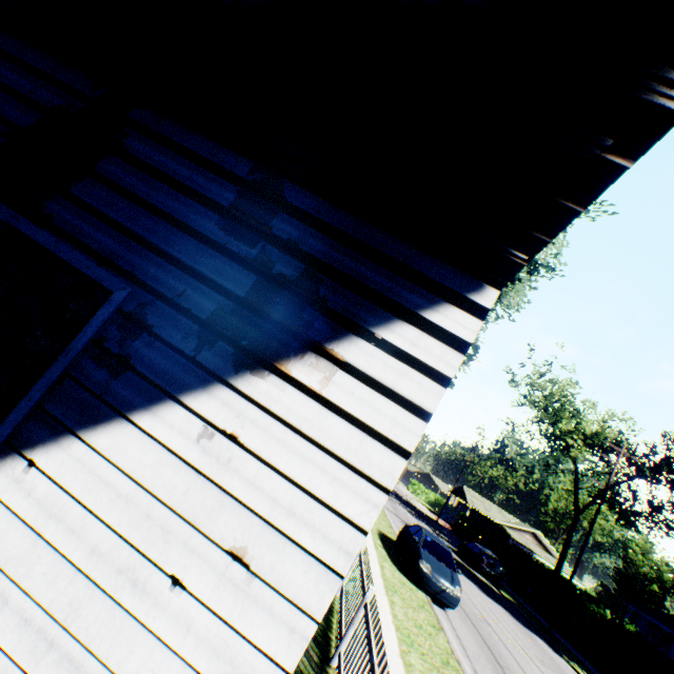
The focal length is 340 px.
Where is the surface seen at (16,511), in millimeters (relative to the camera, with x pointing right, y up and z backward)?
(-1732, -941, -1820)

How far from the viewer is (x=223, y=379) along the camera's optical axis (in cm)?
199

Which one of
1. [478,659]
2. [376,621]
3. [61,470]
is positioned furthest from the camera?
[478,659]

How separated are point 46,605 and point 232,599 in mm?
939

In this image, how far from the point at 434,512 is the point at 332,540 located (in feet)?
228

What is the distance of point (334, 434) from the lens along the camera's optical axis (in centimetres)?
189

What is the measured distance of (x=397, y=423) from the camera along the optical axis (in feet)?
6.21

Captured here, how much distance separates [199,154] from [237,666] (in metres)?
3.06

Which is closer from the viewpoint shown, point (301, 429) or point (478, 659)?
point (301, 429)

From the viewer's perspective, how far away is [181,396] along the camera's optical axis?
77.4 inches

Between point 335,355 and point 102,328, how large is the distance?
57.5 inches

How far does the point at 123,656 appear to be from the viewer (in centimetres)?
163

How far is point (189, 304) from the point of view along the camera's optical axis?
212 cm

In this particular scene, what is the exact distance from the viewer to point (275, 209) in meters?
2.30

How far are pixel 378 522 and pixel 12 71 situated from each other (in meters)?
21.0

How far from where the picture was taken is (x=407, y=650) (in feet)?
23.9

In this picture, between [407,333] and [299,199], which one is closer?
[407,333]

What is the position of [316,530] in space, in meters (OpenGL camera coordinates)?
(-0.11, -1.01, -1.76)

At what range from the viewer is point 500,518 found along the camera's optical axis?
177 feet

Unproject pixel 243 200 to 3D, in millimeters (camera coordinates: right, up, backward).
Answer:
(-643, 941, -2324)

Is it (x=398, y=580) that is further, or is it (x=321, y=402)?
(x=398, y=580)

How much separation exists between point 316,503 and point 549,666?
19.0 m

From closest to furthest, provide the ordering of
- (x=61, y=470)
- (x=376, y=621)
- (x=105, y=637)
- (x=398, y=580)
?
(x=105, y=637) → (x=61, y=470) → (x=376, y=621) → (x=398, y=580)
